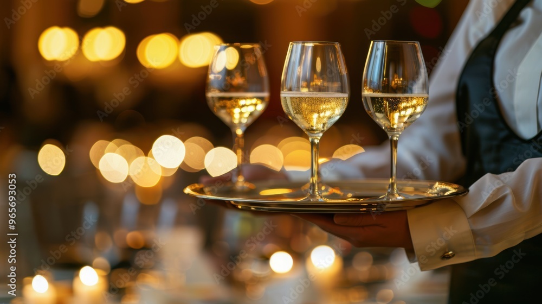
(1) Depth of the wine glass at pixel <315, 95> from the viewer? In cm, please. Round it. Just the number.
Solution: 116
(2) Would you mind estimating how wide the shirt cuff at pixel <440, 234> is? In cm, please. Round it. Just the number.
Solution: 8
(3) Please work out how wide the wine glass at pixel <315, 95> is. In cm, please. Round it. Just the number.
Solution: 9
